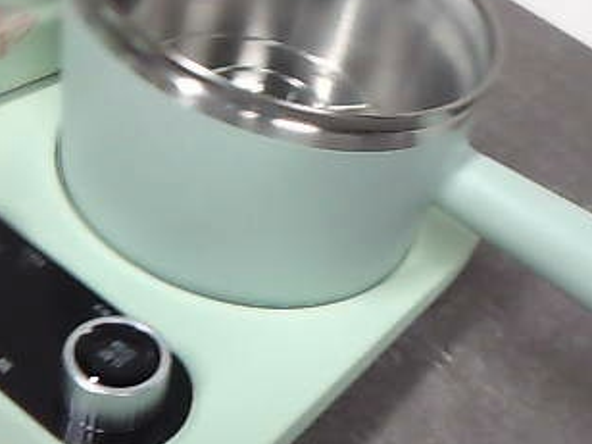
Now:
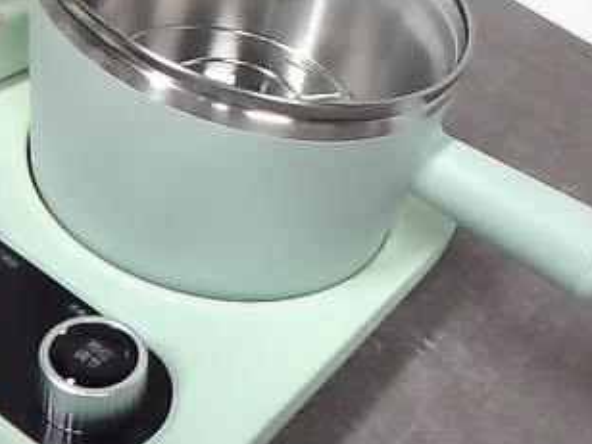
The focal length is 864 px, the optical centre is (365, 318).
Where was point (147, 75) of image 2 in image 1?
[176, 82]
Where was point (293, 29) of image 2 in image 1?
[321, 40]
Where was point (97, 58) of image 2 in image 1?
[128, 63]
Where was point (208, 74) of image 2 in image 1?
[237, 81]
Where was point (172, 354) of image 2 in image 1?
[193, 357]
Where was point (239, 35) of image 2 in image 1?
[268, 45]
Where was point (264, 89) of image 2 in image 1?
[291, 98]
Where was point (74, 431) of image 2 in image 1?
[95, 429]
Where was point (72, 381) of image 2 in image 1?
[95, 380]
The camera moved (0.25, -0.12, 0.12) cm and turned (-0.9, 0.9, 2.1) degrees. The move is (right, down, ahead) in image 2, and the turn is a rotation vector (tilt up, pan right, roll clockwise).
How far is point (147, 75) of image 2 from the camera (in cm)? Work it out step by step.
Match in image 1: (176, 82)
Lens distortion: small
Without the rotation = (176, 82) rotated by (0.9, -0.9, -2.1) degrees = (152, 74)
Shift in x = 152 - 147 = 5 px, too small to triangulate
Depth by eye ≈ 26.4 cm
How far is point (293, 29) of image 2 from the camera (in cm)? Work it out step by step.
Match in image 1: (321, 40)
Lens distortion: small
Without the rotation = (321, 40) rotated by (0.9, -0.9, -2.1) degrees = (297, 27)
Shift in x = 297 - 293 = 4 px, too small to triangulate
Depth by eye ≈ 36.1 cm
